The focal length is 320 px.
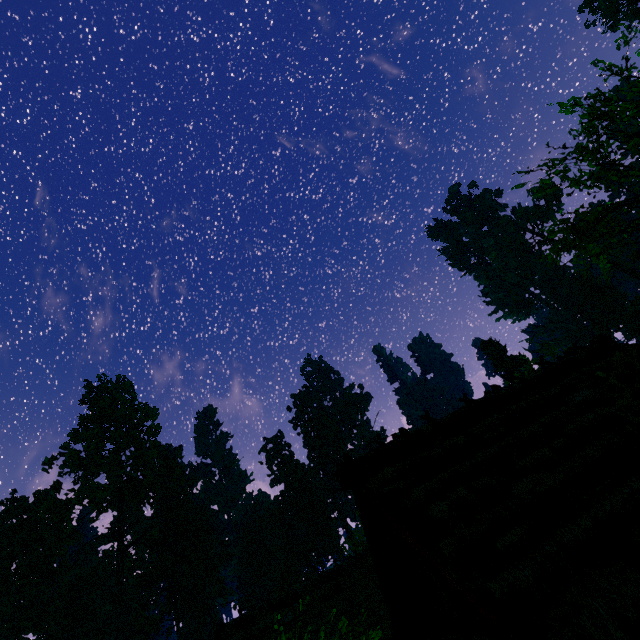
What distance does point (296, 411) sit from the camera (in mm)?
72750

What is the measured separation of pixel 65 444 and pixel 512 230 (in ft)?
301

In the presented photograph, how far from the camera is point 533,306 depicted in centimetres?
7619

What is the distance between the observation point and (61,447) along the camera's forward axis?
166ft

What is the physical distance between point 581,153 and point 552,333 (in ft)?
255

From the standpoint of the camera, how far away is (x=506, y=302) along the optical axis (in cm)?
7588

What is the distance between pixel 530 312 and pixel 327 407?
5346 cm

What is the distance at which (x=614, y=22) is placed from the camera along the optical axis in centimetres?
5212

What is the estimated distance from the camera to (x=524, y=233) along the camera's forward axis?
239ft

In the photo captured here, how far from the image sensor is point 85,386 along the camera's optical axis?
61125mm

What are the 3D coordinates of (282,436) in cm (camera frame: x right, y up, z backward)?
(-816, -2535, -6962)

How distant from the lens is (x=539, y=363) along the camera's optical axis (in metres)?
12.7

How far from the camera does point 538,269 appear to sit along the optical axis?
237 feet

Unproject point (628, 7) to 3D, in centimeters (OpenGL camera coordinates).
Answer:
(4917, 4980, -5100)

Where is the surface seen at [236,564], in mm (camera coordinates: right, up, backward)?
(-18885, -55299, -72375)
